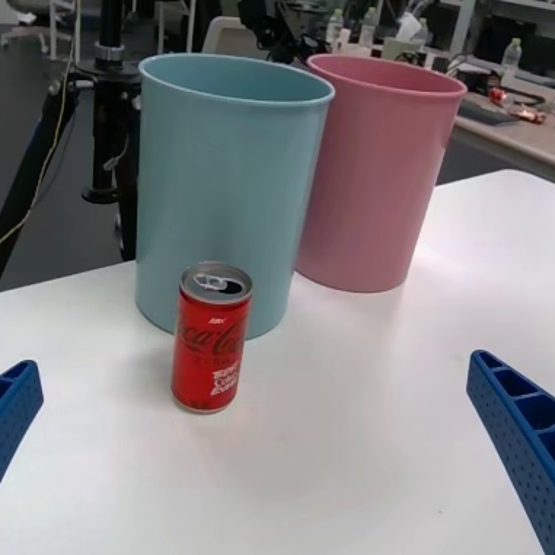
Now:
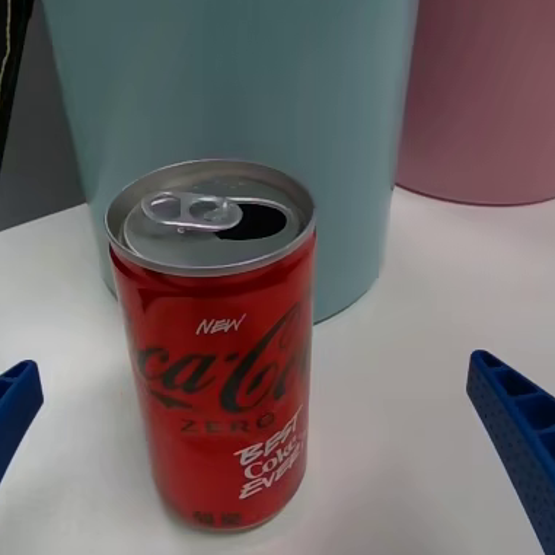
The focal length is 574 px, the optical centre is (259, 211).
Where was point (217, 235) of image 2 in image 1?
[218, 291]
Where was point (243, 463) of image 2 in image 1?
[215, 378]
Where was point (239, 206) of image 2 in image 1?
[226, 281]
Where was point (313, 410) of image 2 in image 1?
[241, 375]
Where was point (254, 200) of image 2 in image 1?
[230, 280]
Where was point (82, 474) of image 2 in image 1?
[138, 389]
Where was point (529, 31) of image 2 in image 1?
[368, 205]
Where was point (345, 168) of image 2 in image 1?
[268, 266]
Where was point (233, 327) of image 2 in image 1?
[221, 322]
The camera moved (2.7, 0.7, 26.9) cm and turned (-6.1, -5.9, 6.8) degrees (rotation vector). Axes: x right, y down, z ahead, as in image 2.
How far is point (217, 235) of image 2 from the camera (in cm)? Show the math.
In image 1: (218, 291)
Lens distortion: small
Corrected for the turn = (218, 291) rotated by (6.1, 5.9, -6.8) degrees = (283, 230)
Shift in x = 283 - 217 = 66 px
Pixels from centre = 283 - 259 = 24 px
Depth = (focal length × move right - pixels from centre × move ahead) / shift = (574 × 2.7 - 24 × 26.9) / 66 = (1549.8 - 645.6) / 66 = 904.2 / 66 = 13.7 cm
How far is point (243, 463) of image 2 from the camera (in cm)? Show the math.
In image 1: (215, 378)
Lens distortion: small
Corrected for the turn = (215, 378) rotated by (6.1, 5.9, -6.8) degrees = (290, 314)
Shift in y = 314 - 463 = -149 px
Pixels from centre = 314 - 211 = 103 px
Depth = (focal length × move down - pixels from centre × move ahead) / shift = (574 × 0.7 - 103 × 26.9) / (-149) = (401.8 - 2770.7) / (-149) = -2368.9 / (-149) = 15.9 cm
